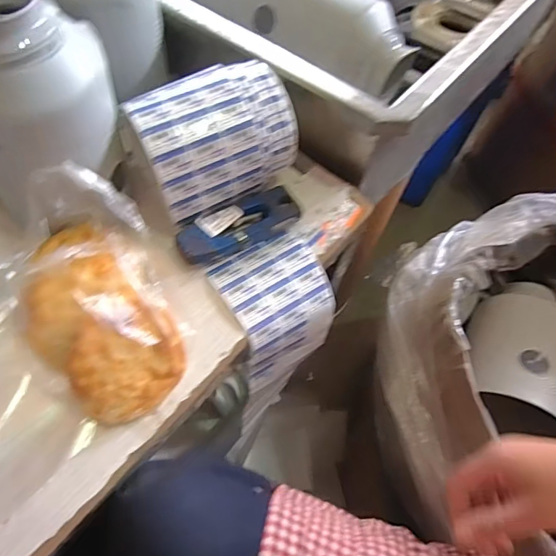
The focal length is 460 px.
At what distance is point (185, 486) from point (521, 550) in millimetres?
348

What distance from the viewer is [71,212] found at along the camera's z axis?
1.333ft

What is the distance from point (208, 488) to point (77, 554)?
0.365 ft

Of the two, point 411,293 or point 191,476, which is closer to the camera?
point 191,476

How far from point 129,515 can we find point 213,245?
24.7cm

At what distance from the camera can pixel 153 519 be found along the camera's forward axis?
1.160ft

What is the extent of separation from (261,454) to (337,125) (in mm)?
665

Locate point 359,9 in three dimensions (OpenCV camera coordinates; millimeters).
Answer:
(92, -314, 552)

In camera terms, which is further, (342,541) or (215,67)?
(215,67)

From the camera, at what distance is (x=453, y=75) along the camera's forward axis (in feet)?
1.66

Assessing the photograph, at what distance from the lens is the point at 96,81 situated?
366mm

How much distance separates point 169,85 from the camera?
1.417 ft

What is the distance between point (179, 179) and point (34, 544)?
1.036ft

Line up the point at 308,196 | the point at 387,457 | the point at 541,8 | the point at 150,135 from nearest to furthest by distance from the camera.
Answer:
1. the point at 150,135
2. the point at 308,196
3. the point at 387,457
4. the point at 541,8

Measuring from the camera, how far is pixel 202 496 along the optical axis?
366 millimetres

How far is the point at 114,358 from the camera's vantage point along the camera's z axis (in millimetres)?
360

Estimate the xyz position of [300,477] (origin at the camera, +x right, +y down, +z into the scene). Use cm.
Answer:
(3.8, 37.9, 88.4)

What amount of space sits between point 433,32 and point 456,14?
69 mm

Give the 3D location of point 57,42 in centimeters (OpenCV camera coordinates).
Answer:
(-16.8, -17.9, 33.5)

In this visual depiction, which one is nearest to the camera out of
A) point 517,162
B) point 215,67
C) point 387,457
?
point 215,67

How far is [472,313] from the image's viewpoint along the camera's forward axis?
678 millimetres

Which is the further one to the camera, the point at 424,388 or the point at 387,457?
the point at 387,457

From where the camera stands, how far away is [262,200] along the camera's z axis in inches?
19.07
